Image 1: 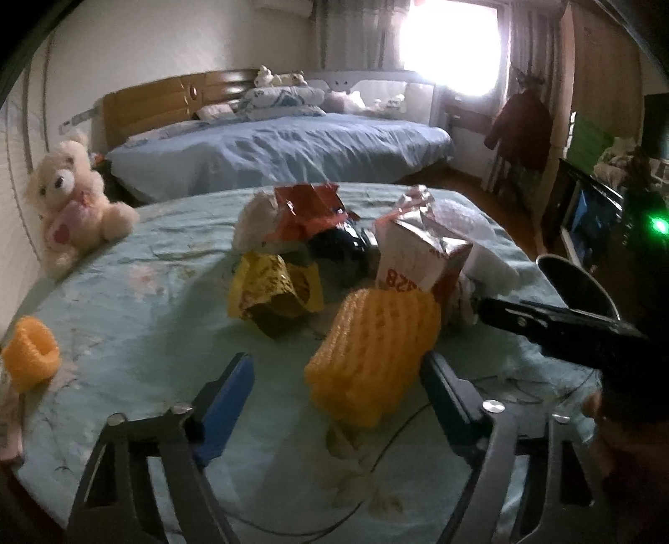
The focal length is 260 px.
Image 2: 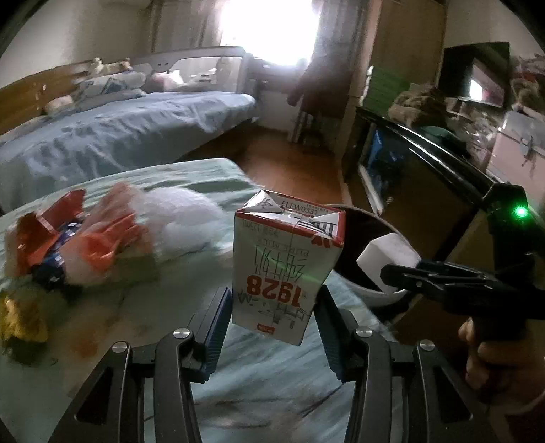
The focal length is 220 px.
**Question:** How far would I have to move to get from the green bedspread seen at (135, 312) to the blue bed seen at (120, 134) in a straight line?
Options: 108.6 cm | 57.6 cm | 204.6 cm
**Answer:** 57.6 cm

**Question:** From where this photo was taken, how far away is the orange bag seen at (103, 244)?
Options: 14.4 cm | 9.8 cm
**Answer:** 14.4 cm

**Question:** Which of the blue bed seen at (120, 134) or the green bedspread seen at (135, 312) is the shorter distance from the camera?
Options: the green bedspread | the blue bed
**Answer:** the green bedspread

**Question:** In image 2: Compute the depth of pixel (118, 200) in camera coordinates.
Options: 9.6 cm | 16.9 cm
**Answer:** 16.9 cm

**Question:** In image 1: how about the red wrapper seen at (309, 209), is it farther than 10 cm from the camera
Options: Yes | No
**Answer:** Yes

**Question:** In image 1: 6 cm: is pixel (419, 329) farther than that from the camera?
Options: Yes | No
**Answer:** Yes

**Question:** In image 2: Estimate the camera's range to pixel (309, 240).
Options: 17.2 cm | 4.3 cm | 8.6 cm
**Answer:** 8.6 cm

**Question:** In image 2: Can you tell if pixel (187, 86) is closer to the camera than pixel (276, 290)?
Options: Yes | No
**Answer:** No

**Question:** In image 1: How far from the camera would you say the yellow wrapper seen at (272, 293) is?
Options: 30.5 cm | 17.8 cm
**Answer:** 17.8 cm

